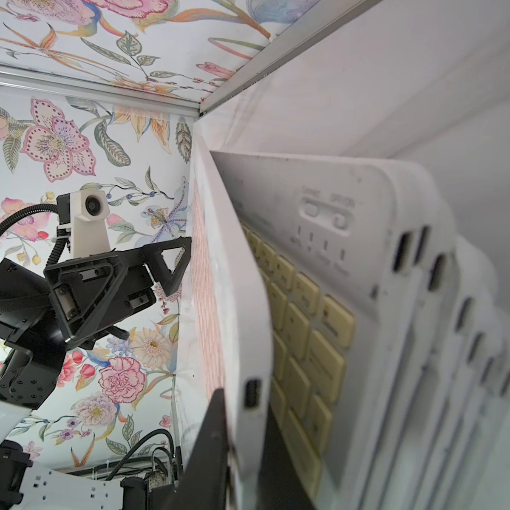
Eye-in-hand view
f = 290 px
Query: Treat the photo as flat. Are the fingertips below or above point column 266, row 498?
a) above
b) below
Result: a) above
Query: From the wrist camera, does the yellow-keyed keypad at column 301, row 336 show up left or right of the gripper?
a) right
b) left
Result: a) right
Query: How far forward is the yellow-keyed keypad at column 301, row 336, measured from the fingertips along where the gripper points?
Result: 1.1 centimetres
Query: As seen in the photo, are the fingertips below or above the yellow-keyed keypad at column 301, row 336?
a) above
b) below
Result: b) below
